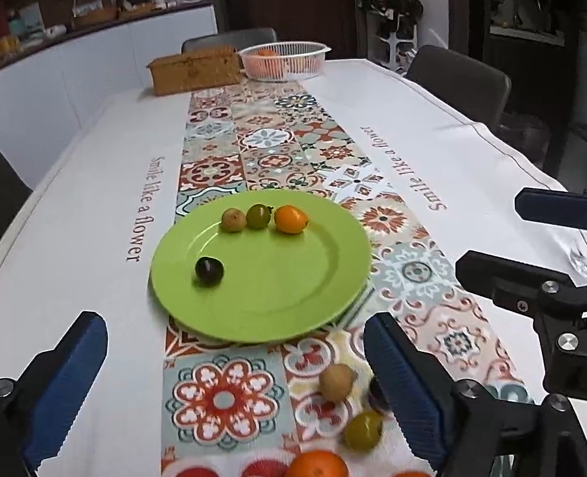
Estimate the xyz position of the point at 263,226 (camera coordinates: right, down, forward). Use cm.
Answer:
(-3.3, -1.3, 39.9)

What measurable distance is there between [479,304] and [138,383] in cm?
31.7

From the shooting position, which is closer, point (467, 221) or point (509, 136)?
point (467, 221)

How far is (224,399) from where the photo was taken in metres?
0.25

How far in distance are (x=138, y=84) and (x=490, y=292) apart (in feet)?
6.59

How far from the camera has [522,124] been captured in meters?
1.89

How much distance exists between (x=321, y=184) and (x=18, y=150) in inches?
49.91

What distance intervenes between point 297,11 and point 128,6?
1102mm

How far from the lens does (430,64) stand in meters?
0.80

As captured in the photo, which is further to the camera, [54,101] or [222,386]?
[54,101]

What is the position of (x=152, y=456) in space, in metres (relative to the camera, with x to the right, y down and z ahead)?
(-0.095, 0.162, 0.211)

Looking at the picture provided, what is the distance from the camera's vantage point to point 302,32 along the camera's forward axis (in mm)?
2135

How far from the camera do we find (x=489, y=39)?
156.6cm

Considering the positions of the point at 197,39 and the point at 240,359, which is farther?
the point at 197,39

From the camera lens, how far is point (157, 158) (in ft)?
1.91

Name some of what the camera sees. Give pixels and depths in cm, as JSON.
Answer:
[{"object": "green plate", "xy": [298, 289], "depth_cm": 33.3}]

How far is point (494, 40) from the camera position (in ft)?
5.33

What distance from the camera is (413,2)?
5.626ft
